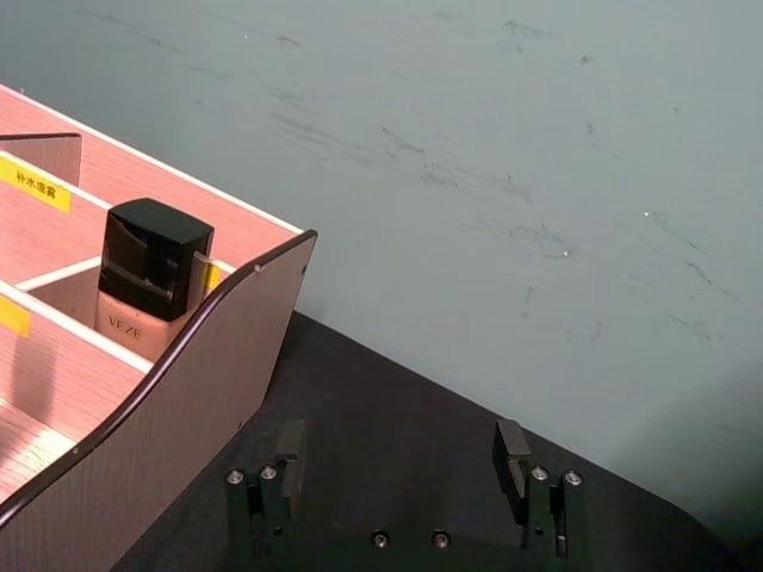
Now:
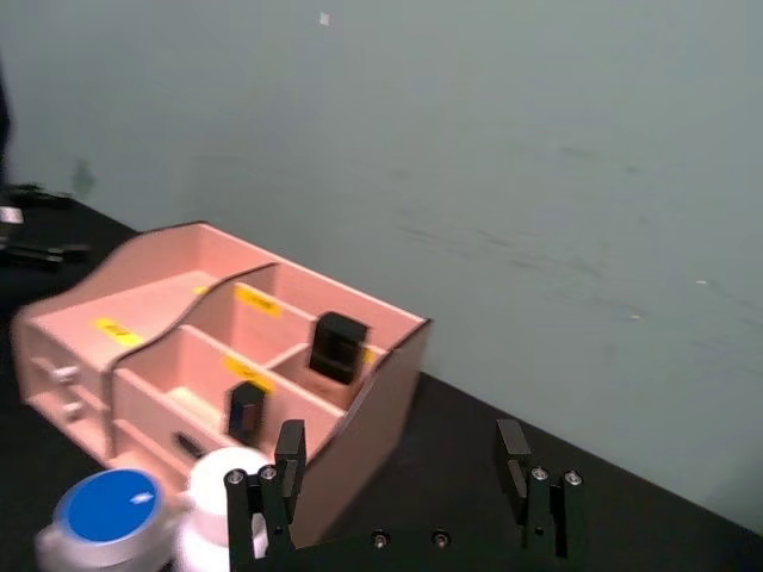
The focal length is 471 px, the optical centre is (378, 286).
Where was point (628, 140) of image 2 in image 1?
[588, 18]
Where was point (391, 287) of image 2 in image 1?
[265, 201]
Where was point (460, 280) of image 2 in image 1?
[355, 196]
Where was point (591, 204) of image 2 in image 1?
[531, 104]
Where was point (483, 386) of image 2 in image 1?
[374, 332]
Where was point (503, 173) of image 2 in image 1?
[423, 51]
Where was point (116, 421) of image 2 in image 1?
out of view
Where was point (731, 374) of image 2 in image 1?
[656, 325]
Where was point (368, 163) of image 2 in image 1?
[240, 20]
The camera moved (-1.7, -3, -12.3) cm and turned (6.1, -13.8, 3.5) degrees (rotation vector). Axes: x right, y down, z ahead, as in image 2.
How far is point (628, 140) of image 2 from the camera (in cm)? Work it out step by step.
Same point in image 1: (588, 18)
Lens distortion: small
With the camera's turn undone = (588, 18) rotated by (-6.1, 13.8, -3.5) degrees = (707, 32)
Disparity in y = 32 - 140 = -108 px
Pixels from centre = 32 - 286 = -254 px
Depth = (focal length * move down - pixels from centre * move ahead) / disparity = (471 * (-3) - (-254) * (-12.3)) / (-108) = (-1413 - 3124.2) / (-108) = -4537.2 / (-108) = 42.0 cm
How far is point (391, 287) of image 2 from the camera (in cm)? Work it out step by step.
Same point in image 1: (265, 201)
Lens distortion: small
With the camera's turn undone = (265, 201) rotated by (-6.1, 13.8, -3.5) degrees = (378, 257)
Disparity in y = 257 - 287 = -30 px
Pixels from centre = 257 - 286 = -29 px
Depth = (focal length * move down - pixels from centre * move ahead) / disparity = (471 * (-3) - (-29) * (-12.3)) / (-30) = (-1413 - 356.7) / (-30) = -1769.7 / (-30) = 59.0 cm
